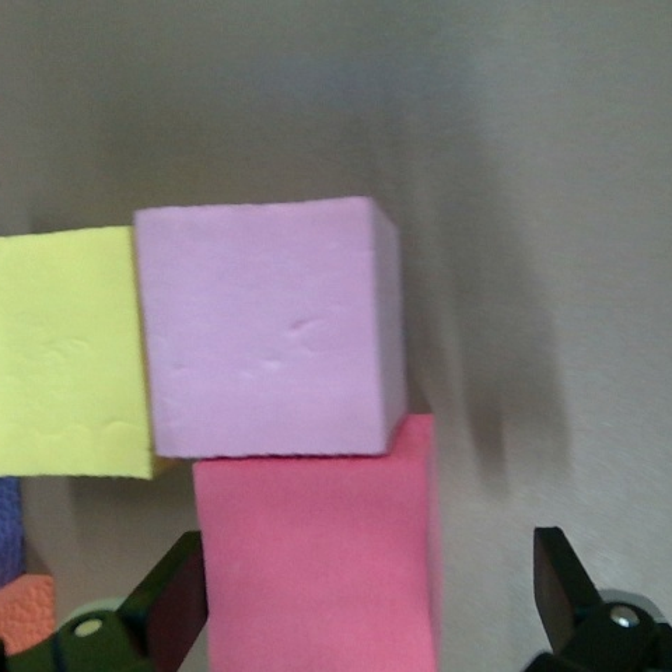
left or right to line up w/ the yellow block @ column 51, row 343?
Left
